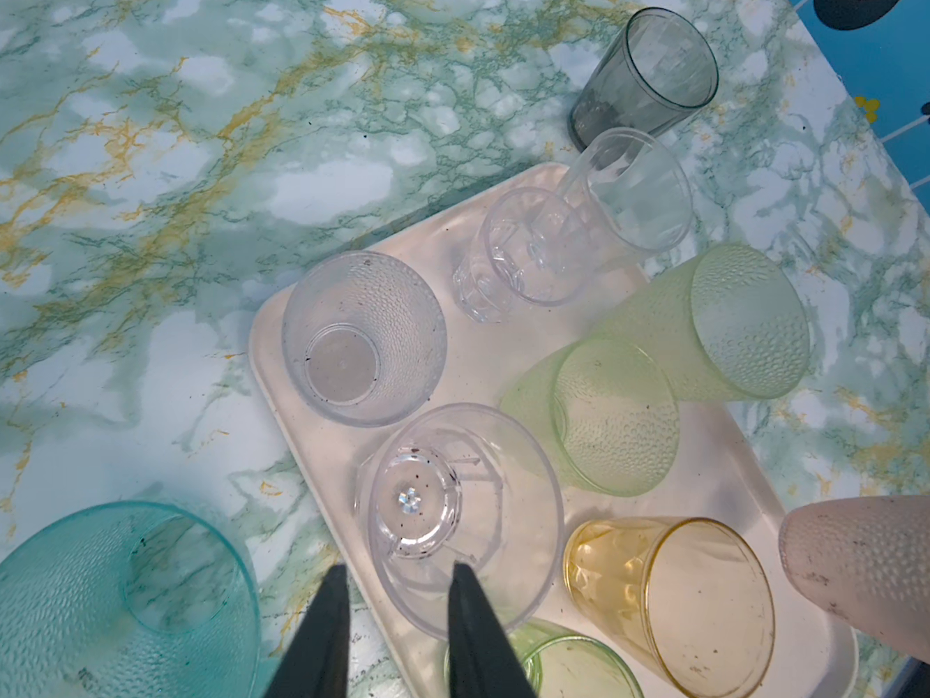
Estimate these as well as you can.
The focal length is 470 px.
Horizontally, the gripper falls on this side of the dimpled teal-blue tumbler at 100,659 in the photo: right
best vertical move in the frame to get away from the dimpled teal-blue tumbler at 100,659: up
